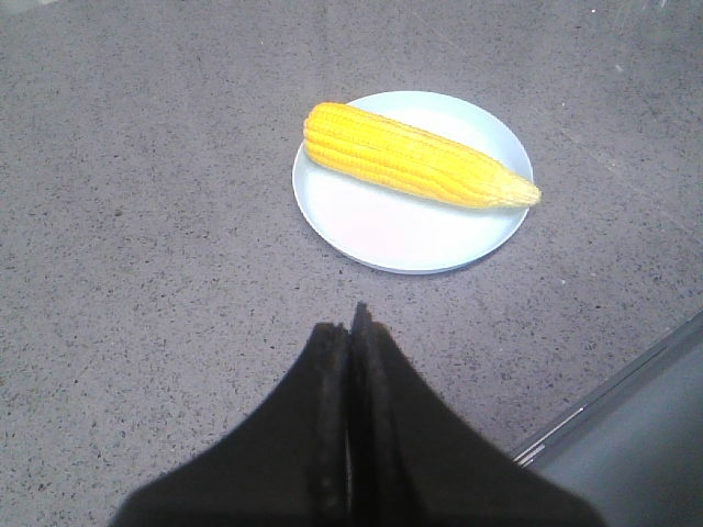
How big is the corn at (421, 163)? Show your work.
Actual size ≈ 17.7 cm
Edge pixels: (305, 125), (536, 202)
Size in the image = sqrt((536 - 305)^2 + (202 - 125)^2) = 243 px
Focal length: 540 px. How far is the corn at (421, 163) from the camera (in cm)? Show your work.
Distance = focal length * actual size / size in the image = 540 * 17.7 / 243 = 39.3 cm
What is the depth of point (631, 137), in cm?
45.4
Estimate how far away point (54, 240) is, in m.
0.41
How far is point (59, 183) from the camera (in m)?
0.44
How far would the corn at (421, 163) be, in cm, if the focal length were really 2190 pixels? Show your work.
Distance = focal length * actual size / size in the image = 2190 * 17.7 / 243 = 159.5 cm
